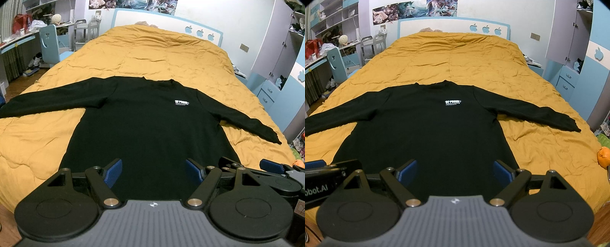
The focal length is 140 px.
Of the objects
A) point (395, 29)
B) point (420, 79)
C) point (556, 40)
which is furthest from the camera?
point (395, 29)

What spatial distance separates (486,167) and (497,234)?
34.7cm

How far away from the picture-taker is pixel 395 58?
116.8 centimetres

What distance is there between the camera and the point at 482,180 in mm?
344

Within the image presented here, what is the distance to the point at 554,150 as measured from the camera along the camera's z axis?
421mm

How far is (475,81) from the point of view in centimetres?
81.8

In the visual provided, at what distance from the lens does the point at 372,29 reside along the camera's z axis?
1.57 meters

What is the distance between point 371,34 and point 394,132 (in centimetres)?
221.9

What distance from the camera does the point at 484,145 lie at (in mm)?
438

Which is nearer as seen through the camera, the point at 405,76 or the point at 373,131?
the point at 373,131

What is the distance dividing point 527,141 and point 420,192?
384 millimetres

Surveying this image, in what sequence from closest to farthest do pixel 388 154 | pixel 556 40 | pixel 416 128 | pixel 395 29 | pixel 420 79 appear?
pixel 388 154
pixel 416 128
pixel 420 79
pixel 556 40
pixel 395 29

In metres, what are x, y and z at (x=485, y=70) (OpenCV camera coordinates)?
(0.231, -0.430, 1.009)

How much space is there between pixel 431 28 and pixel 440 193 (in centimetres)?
205.9

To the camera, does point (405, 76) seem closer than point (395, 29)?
Yes

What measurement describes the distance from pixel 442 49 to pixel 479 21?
796mm

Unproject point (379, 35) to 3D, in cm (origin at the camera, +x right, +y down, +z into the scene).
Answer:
(-104.8, -126.0, 145.7)

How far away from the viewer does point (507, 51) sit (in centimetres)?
145.8

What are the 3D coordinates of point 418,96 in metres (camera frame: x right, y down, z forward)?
(-0.167, -0.138, 0.633)

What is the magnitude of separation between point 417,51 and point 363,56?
0.88 meters

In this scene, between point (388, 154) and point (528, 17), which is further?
point (528, 17)

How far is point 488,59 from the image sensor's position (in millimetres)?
1250

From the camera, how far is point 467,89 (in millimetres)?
713
